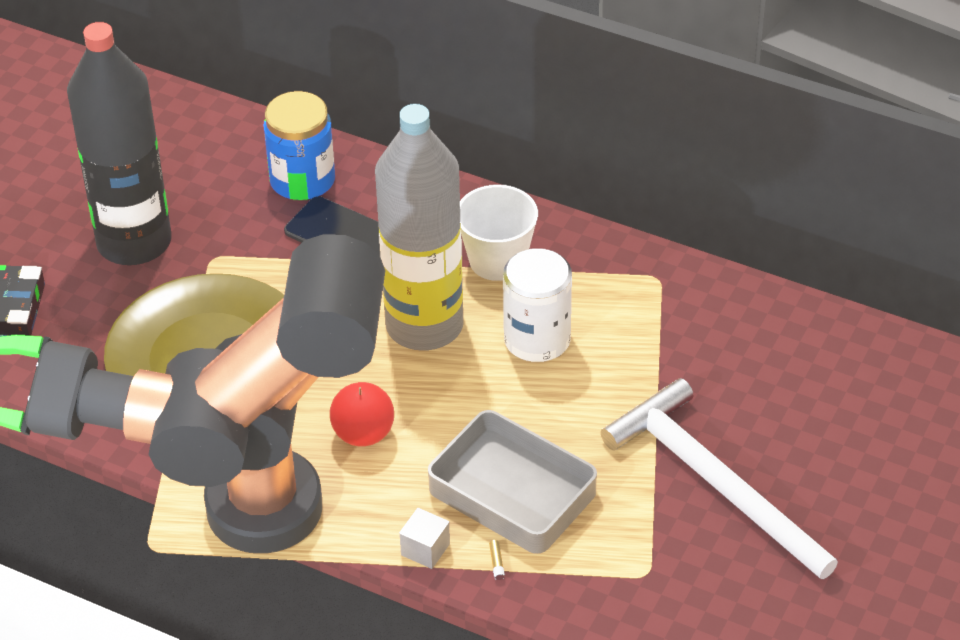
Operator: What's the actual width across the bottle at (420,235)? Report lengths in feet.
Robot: 0.3 ft.
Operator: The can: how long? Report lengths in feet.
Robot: 0.4 ft.
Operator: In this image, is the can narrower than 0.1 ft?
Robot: No.
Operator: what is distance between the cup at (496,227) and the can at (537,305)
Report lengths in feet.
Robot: 0.7 ft.
